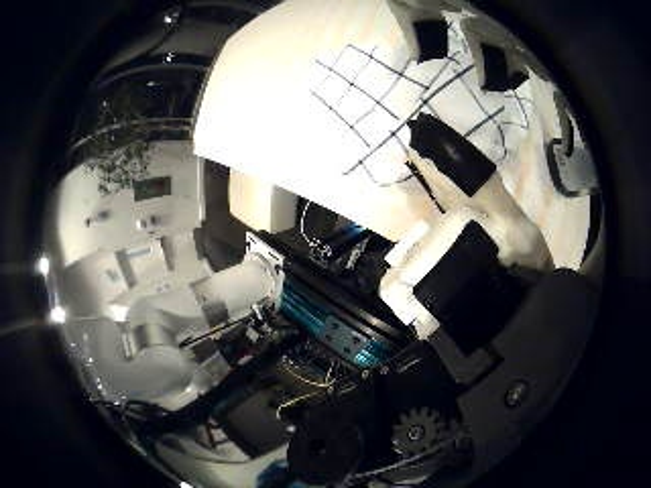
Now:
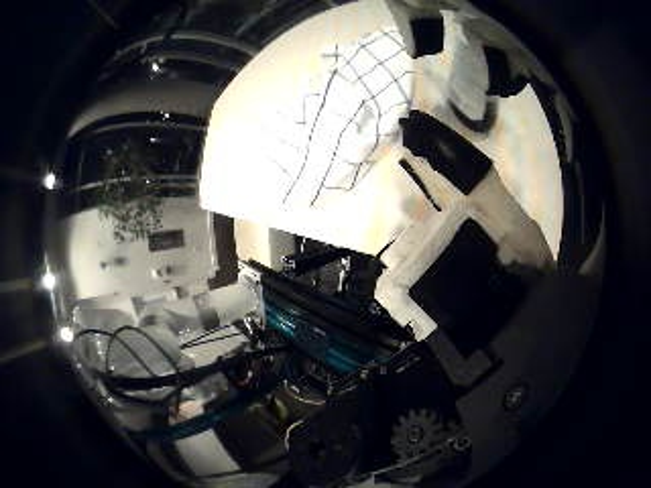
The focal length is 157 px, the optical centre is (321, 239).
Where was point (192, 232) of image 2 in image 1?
[180, 179]
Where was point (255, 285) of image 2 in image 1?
[273, 270]
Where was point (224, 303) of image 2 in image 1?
[235, 290]
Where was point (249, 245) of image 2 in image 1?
[246, 198]
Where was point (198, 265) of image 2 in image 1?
[184, 214]
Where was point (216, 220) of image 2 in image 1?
[207, 166]
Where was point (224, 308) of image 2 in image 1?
[234, 294]
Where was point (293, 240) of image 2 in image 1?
[296, 200]
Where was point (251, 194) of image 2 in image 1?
[272, 144]
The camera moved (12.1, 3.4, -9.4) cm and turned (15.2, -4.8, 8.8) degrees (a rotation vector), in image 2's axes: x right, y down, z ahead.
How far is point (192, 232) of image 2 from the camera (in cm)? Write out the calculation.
Match in image 1: (180, 179)
Lens distortion: too large to triangulate
Depth: about 248.0 cm
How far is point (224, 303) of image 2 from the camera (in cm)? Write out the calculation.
Match in image 1: (235, 290)
Lens distortion: too large to triangulate
Depth: about 34.1 cm
